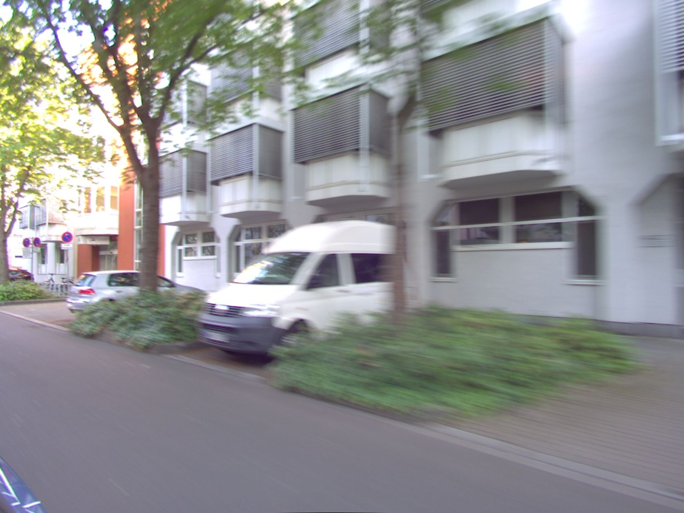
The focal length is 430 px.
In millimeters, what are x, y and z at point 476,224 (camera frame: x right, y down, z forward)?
(3458, -793, 11010)

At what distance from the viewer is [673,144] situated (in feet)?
27.0

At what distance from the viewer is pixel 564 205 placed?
9.76m

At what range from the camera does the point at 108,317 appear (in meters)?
9.46

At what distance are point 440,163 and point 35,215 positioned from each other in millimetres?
34281

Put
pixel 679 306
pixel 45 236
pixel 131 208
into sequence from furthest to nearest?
pixel 45 236
pixel 131 208
pixel 679 306

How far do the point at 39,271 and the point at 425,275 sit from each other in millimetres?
35831

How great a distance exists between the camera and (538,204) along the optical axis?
10.1m

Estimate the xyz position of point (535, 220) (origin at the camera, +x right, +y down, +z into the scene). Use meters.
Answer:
(4.53, -0.81, 10.07)

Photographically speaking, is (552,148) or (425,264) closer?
(552,148)

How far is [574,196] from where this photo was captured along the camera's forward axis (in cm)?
964

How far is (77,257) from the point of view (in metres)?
29.8

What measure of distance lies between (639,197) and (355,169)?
21.7ft

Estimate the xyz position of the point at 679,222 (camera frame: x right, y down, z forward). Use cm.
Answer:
(654, -64, 838)

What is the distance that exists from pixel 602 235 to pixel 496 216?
7.64 feet

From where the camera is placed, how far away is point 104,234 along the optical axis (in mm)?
24963

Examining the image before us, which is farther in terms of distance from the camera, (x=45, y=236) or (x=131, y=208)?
(x=45, y=236)

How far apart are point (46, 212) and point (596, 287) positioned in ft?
109

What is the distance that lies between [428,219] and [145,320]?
738 cm

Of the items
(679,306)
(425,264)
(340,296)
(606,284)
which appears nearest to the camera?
(340,296)

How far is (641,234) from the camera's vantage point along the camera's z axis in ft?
28.7

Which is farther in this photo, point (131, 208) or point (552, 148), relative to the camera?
point (131, 208)

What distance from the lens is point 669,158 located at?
8.28 meters
